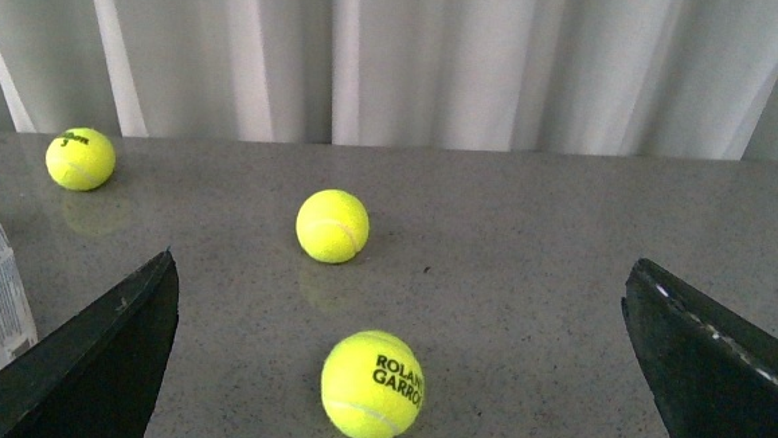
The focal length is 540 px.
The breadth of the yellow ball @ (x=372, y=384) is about 6.5 cm.
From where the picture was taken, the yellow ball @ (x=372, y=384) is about 32.4 cm away.
